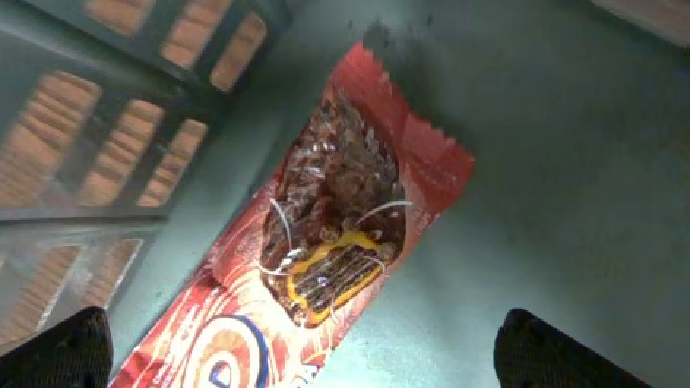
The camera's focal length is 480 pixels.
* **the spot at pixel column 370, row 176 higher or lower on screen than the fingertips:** Higher.
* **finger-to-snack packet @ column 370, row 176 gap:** 1.9 inches.
